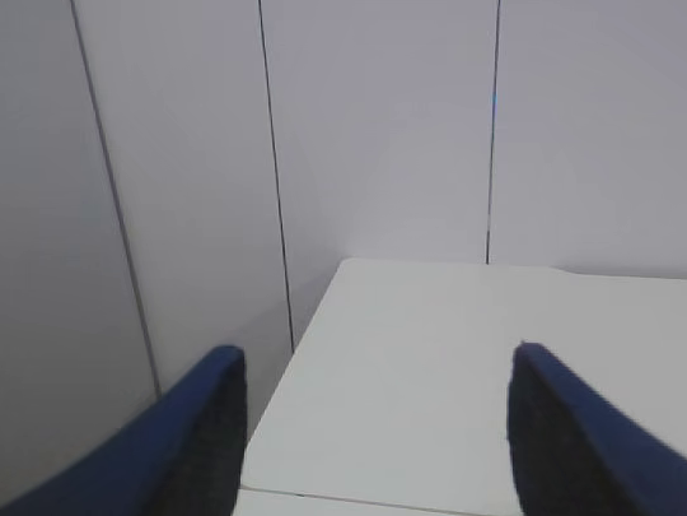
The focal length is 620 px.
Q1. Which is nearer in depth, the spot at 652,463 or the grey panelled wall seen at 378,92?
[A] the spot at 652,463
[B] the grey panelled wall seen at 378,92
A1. A

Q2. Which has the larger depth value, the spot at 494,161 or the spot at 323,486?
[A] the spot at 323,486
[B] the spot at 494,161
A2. B

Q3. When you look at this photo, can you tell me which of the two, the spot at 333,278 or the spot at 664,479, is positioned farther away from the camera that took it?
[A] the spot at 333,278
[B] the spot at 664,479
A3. A

